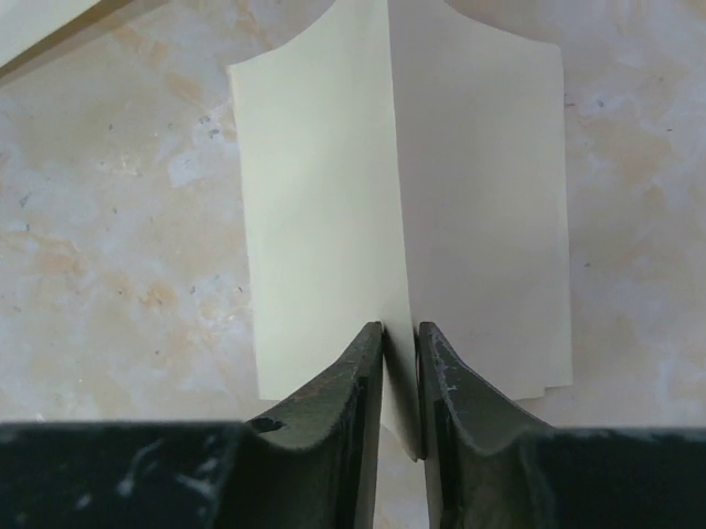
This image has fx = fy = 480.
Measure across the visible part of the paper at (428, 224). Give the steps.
Real span ≈ 13.2 cm
Opposite edges: (247, 231), (565, 220)
Span in pixels = √((565 − 247)² + (231 − 220)²) = 318 px
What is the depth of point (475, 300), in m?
0.190
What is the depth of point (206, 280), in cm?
20.1
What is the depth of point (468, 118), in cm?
18.7
